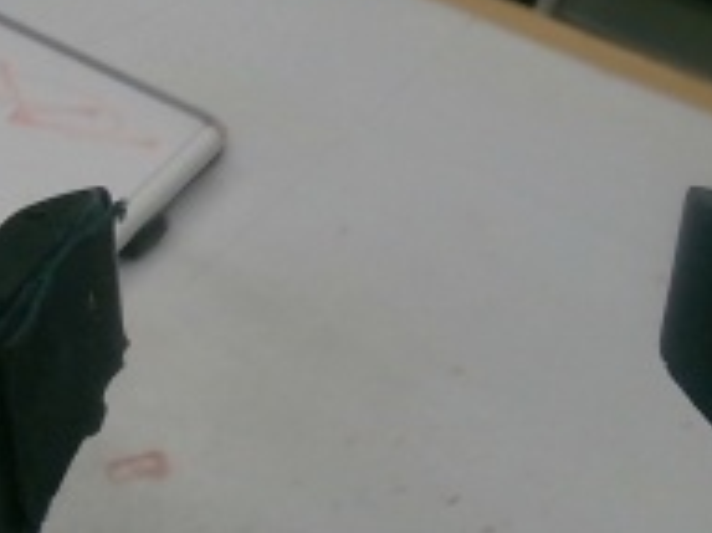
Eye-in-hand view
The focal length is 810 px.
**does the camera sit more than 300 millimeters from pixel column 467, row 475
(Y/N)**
N

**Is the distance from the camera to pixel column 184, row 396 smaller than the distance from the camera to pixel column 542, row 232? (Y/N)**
Y

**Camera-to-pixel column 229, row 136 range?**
Approximately 315 millimeters

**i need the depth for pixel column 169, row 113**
Approximately 314 millimeters

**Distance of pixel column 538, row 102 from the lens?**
Approximately 399 millimeters

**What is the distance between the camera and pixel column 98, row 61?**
Approximately 334 millimeters

